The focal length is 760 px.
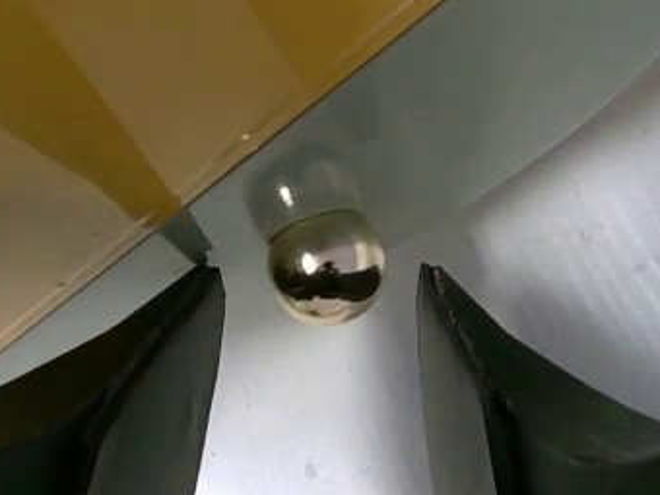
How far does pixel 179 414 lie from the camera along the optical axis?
112 millimetres

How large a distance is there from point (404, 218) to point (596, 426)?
0.260 ft

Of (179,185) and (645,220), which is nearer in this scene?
(179,185)

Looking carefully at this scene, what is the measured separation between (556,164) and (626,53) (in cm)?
6.2

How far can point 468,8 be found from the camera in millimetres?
92

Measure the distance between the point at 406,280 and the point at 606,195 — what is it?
5.8 cm

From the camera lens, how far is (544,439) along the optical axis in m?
0.069

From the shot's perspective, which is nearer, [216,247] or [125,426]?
[125,426]

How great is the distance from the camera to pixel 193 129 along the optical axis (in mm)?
99

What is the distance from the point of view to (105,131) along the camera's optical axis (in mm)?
95

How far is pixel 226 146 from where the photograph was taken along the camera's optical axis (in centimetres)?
10.5

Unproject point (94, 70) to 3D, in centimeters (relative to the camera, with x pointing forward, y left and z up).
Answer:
(8.5, 2.7, 2.0)

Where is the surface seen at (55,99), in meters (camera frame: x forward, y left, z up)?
(0.088, 0.032, 0.017)

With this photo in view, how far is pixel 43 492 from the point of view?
64 millimetres

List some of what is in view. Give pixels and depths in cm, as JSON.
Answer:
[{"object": "small gold knob", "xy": [323, 264], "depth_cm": 13.2}]

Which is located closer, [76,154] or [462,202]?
[76,154]

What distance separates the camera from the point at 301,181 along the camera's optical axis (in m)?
0.120

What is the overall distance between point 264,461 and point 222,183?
14.6 cm
